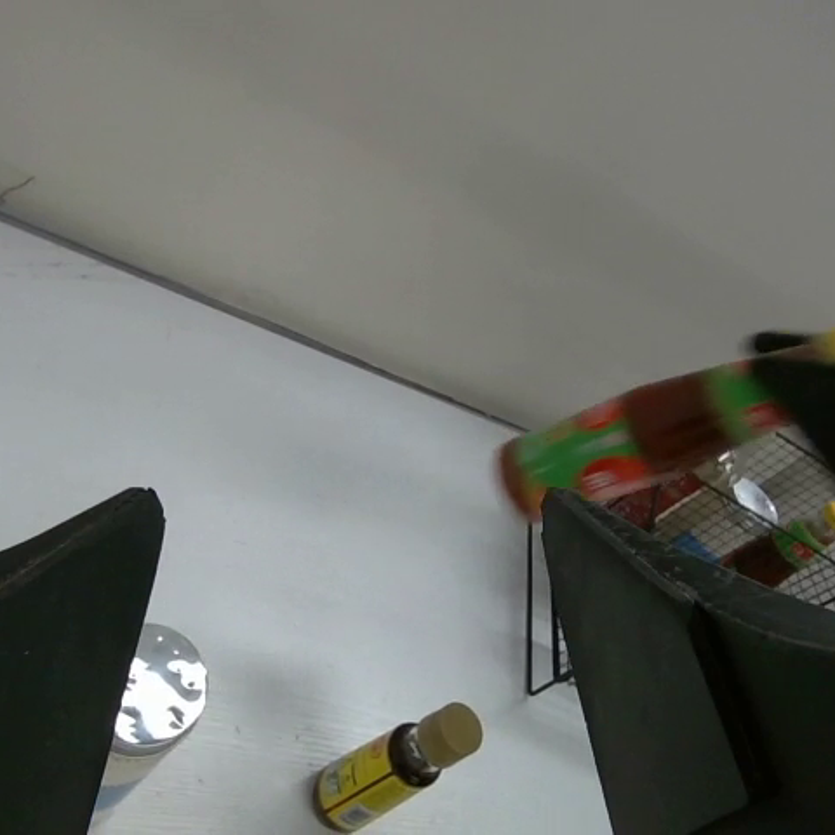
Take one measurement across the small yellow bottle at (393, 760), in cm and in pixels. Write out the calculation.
Physical span: about 3.7 cm
Edges: (379, 737), (415, 794)
Span in the image = sqrt((415 - 379)^2 + (794 - 737)^2) = 67 px
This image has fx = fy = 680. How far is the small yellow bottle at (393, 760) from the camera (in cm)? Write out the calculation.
Depth = focal length * physical span / span in the image = 680 * 3.7 / 67 = 37.6 cm
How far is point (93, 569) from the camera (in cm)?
11.2
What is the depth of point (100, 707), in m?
0.12
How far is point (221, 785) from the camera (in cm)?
43.0
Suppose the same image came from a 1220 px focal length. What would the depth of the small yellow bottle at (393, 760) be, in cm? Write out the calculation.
Depth = focal length * physical span / span in the image = 1220 * 3.7 / 67 = 67.4 cm
